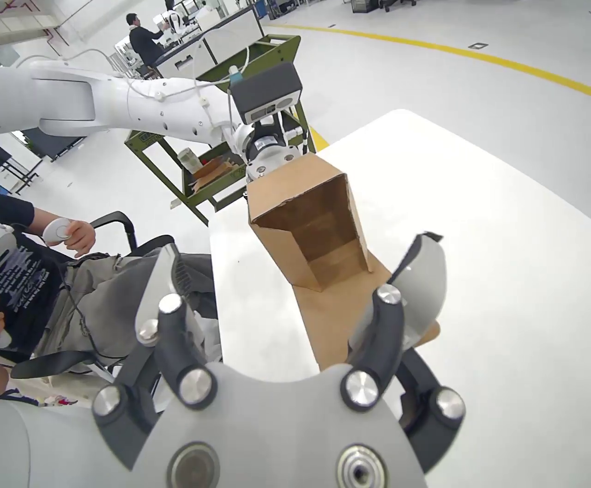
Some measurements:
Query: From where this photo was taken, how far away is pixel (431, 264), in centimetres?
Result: Close to 8.3 centimetres.
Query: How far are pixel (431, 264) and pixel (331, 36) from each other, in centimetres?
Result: That's roughly 370.9 centimetres.
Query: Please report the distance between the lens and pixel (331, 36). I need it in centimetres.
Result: Roughly 269.8 centimetres from the viewpoint.
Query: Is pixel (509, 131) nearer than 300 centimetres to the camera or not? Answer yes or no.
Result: Yes
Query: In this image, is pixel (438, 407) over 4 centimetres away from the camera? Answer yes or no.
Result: Yes
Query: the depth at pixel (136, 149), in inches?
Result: That's 29.6 inches.
